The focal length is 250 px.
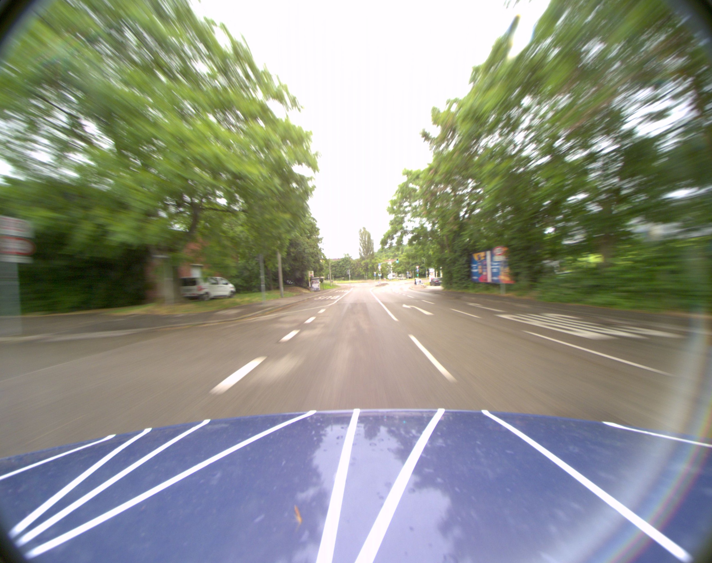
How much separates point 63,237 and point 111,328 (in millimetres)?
6055

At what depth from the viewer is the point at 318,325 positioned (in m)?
9.59

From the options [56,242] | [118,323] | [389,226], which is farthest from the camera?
[389,226]

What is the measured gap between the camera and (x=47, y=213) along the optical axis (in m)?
10.0

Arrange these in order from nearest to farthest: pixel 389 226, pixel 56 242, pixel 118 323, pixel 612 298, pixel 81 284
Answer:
pixel 612 298 < pixel 118 323 < pixel 56 242 < pixel 81 284 < pixel 389 226

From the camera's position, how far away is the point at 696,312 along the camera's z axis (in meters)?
6.81

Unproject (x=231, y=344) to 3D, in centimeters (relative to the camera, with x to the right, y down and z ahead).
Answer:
(-351, 166, 696)

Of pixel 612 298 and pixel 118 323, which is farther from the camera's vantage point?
pixel 118 323

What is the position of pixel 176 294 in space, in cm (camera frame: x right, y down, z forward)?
(-941, 54, 1302)

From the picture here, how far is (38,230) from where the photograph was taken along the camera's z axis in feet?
30.5

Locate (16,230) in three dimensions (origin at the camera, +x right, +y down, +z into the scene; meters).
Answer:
(-10.87, -1.72, 7.97)

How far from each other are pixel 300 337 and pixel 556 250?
1516cm

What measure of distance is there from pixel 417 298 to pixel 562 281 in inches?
425

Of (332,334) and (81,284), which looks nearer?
(332,334)

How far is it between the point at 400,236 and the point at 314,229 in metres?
14.1

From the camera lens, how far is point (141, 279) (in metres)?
16.9

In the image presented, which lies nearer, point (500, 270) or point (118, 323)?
point (118, 323)

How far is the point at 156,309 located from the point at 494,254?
1908 centimetres

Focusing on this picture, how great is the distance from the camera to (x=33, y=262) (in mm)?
11017

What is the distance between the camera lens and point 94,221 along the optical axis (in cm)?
1017

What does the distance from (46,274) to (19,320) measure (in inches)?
85.6

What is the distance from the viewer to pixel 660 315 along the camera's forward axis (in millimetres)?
7517

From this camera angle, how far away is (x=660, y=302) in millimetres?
7807
